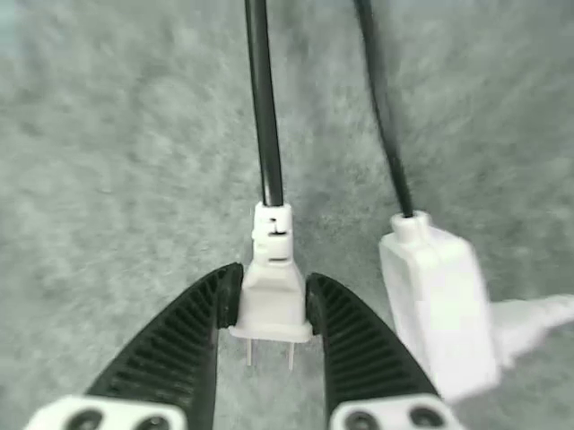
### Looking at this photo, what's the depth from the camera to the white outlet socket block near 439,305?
4.5 in

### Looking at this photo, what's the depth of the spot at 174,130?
5.0 in

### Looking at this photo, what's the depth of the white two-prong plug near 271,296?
4.6 in

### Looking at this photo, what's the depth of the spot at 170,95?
4.9 in

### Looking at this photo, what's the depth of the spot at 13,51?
4.7 in

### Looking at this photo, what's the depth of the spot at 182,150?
5.1 in

